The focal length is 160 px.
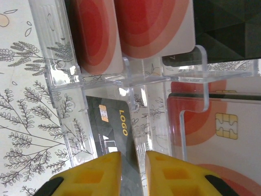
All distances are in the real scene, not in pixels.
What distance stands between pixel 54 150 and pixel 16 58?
87 mm

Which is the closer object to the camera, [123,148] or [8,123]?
[123,148]

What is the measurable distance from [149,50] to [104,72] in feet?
0.096

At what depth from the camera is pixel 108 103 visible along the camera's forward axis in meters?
0.094

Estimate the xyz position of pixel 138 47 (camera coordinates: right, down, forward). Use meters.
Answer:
(0.003, -0.024, 0.077)

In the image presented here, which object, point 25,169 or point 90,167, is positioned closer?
point 90,167

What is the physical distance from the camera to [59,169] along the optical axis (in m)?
0.153

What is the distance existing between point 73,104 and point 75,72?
29mm

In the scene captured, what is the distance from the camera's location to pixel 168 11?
0.063m

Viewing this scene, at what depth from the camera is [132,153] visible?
8.7cm

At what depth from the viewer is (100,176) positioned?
70 mm

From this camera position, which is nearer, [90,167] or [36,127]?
[90,167]

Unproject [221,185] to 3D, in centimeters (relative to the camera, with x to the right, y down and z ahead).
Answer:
(3.2, 3.1, 5.7)

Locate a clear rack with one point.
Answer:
(138, 77)

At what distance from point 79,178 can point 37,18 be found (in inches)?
5.01

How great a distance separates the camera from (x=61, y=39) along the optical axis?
0.133 meters

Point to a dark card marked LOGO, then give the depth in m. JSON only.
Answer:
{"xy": [108, 122], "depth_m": 0.100}

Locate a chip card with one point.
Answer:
[220, 126]

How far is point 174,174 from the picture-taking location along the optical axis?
0.235 feet

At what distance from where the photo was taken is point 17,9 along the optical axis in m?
0.123
